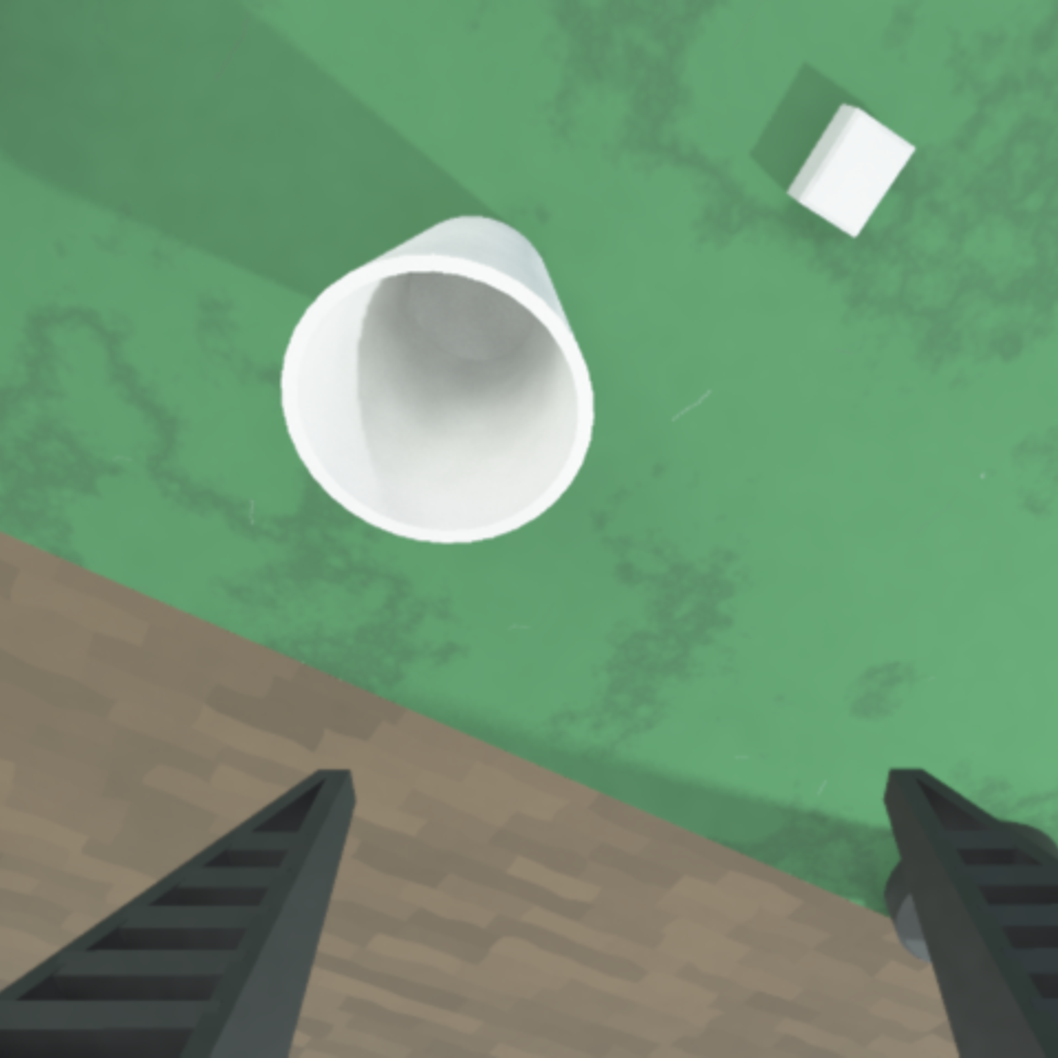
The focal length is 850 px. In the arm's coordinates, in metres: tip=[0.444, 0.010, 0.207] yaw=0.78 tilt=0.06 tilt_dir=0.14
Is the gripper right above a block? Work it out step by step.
Block: at (849, 168)
Where the gripper would land: (583, 337)
Error right in the picture ≈ 0.075 m
Error up in the picture ≈ 0.053 m
Picture right, in the arm's axes = (cos(yaw), sin(yaw)) = (cos(0.78), sin(0.78)) = (0.711, 0.703)
Picture up, in the arm's axes = (-sin(yaw), cos(yaw)) = (-0.703, 0.711)
Move = error right · picture right + error up · picture up = 0.075 · (0.711, 0.703) + 0.053 · (-0.703, 0.711) = (0.016, 0.090) m
New position = tip + move = (0.444, 0.010) + (0.016, 0.090) = (0.460, 0.100) m
Distance to move = √(0.016² + 0.090²) = 0.091 m
Lined up (within 0.02 m)? 0.091 ≥ 0.02, so no
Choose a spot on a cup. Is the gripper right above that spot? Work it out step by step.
Cup: at (441, 386)
Where the gripper would land: (583, 337)
Error right in the picture ≈ -0.043 m
Error up in the picture ≈ -0.005 m
Picture right, in the arm's axes = (cos(yaw), sin(yaw)) = (cos(0.78), sin(0.78)) = (0.711, 0.703)
Picture up, in the arm's axes = (-sin(yaw), cos(yaw)) = (-0.703, 0.711)
Move = error right · picture right + error up · picture up = -0.043 · (0.711, 0.703) + (-0.005) · (-0.703, 0.711) = (-0.027, -0.034) m
New position = tip + move = (0.444, 0.010) + (-0.027, -0.034) = (0.417, -0.024) m
Distance to move = √((-0.027)² + (-0.034)²) = 0.043 m
Lined up (within 0.02 m)? 0.043 ≥ 0.02, so no
